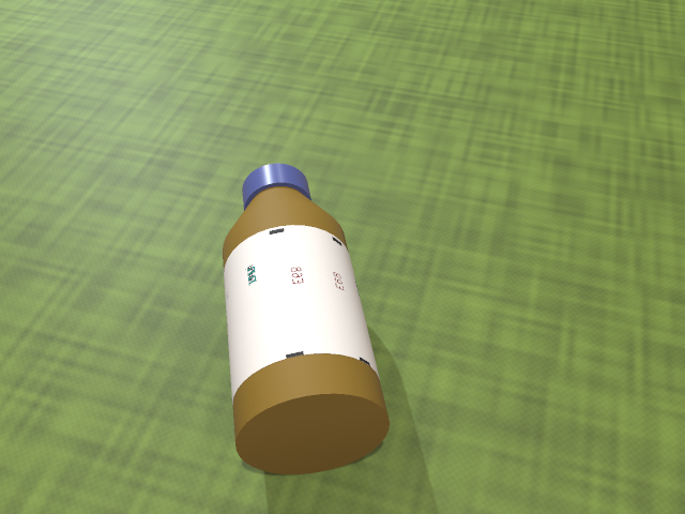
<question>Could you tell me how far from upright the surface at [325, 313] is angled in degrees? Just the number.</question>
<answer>69</answer>
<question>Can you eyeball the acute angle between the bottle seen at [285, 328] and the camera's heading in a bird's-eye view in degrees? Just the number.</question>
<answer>10</answer>
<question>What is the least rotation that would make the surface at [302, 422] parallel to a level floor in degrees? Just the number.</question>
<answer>90</answer>
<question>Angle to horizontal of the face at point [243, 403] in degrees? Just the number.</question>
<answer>57</answer>
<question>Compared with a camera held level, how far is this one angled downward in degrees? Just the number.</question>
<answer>47</answer>
